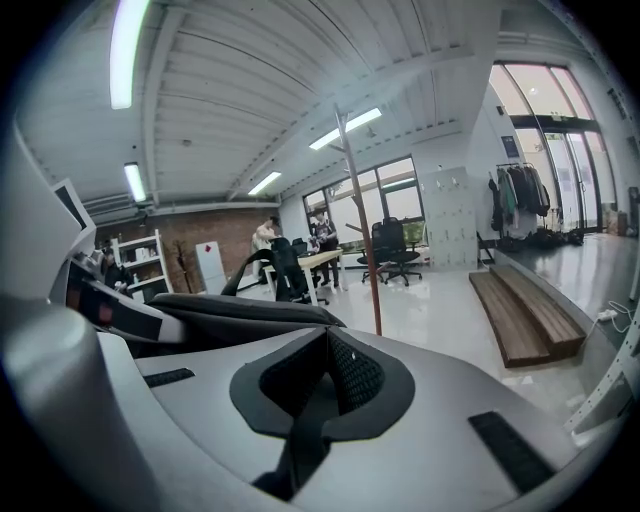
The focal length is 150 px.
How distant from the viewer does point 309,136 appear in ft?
7.146

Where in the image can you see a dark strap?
[300, 439]

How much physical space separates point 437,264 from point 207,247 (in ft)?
15.604

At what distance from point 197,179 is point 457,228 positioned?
498.6 centimetres

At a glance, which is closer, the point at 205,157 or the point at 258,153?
the point at 205,157

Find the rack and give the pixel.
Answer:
(359,220)

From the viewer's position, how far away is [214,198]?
135.15 inches

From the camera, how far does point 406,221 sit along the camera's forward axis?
3.181 meters

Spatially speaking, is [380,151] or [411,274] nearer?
[411,274]

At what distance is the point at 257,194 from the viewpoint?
13.779 feet

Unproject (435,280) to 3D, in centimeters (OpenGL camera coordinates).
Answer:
(172.3, -39.1, -211.0)

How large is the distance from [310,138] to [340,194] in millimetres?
1908

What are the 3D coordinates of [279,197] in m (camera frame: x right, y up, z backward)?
(-1.621, 1.968, -4.737)

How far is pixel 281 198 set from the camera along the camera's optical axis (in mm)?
4835

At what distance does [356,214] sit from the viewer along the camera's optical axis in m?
3.852

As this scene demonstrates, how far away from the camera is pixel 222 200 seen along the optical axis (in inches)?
141.52

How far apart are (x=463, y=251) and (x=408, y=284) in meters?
1.188

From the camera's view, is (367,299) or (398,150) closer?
(367,299)

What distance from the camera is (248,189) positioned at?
3.571 meters
